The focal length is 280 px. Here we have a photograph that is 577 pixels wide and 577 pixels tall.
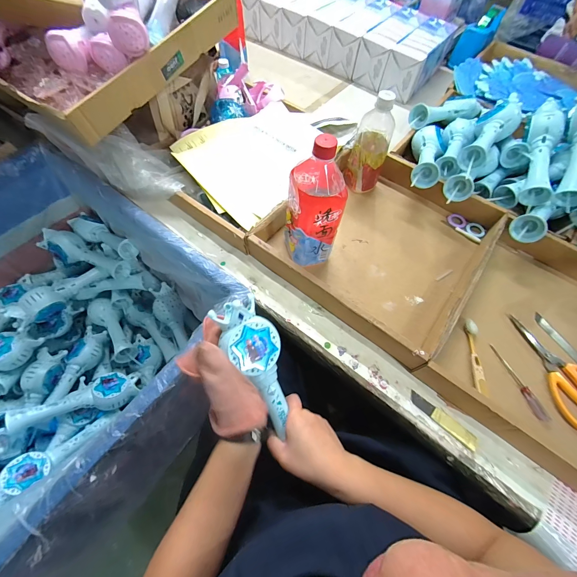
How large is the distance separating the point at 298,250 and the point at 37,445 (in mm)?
717

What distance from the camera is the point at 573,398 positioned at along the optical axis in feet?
1.398

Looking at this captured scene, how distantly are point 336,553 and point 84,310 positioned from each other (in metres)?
0.753

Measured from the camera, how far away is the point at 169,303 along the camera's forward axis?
696 millimetres

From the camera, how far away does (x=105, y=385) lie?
24.40 inches

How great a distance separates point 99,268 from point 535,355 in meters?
0.902

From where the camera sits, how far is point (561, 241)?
1.688 ft

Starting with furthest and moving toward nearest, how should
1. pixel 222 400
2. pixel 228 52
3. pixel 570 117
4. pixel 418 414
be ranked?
pixel 228 52 → pixel 570 117 → pixel 418 414 → pixel 222 400

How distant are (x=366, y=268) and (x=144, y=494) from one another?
530mm

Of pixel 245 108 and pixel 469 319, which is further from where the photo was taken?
pixel 245 108

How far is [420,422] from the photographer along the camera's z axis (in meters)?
0.411

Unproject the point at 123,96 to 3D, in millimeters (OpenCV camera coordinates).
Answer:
(-265, -308, 451)

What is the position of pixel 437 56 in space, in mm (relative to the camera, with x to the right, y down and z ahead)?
(416, -646, 783)

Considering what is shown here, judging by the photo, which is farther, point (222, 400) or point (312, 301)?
point (312, 301)

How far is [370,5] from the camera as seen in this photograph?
814 millimetres

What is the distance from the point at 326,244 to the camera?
47.2 centimetres

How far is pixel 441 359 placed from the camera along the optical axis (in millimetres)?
405

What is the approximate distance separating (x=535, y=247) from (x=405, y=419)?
428 millimetres

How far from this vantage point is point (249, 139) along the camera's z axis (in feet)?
1.986

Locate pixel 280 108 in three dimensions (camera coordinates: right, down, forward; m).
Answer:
(-0.017, -0.414, 0.647)

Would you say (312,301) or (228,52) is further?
(228,52)

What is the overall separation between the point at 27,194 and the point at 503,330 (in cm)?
100.6

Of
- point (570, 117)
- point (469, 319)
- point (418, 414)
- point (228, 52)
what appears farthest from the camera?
point (228, 52)
